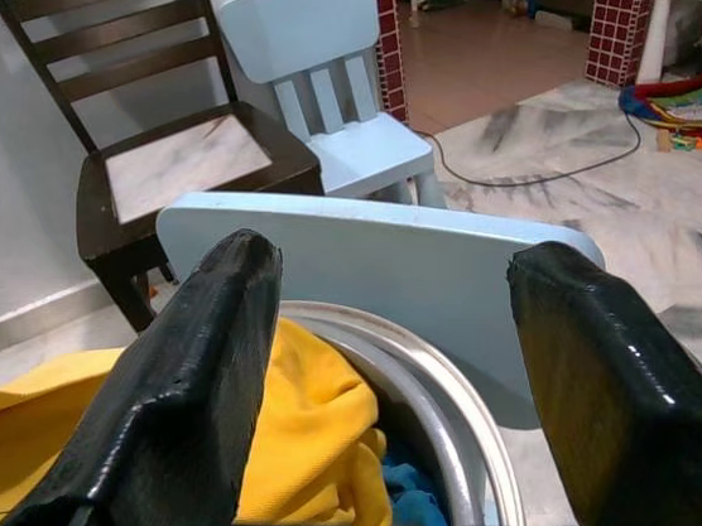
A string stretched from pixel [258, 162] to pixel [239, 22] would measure thirty-eight centimetres.
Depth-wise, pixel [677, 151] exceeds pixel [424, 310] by ninety-eight centimetres.
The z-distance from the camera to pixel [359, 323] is thirty-nine centimetres.
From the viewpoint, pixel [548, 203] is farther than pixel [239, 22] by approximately twenty-five centimetres.
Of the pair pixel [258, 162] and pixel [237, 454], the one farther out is pixel [258, 162].
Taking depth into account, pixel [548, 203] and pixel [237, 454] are one hundred thirty-five centimetres apart.
